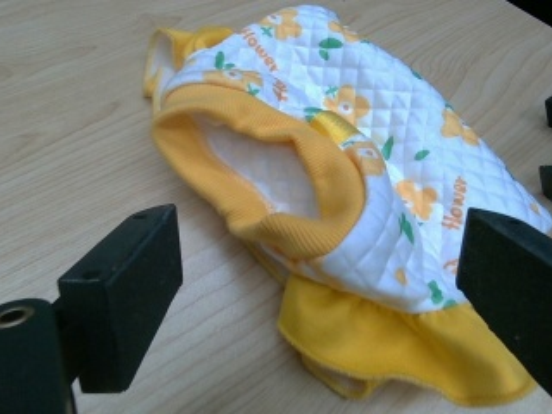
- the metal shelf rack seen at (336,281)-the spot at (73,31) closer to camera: can't see any metal shelf rack
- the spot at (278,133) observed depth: 16.8 centimeters
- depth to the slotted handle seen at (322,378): no slotted handle in view
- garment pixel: (366,164)
